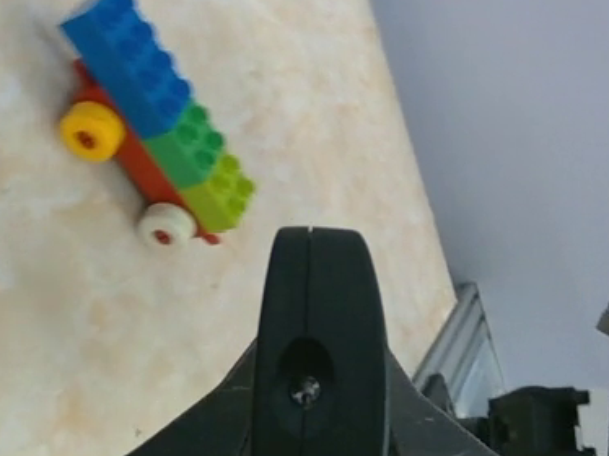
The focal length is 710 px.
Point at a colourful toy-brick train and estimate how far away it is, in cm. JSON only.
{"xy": [137, 121], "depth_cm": 33.4}
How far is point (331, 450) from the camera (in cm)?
7.7
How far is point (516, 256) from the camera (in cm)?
85.2
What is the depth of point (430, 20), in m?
0.793
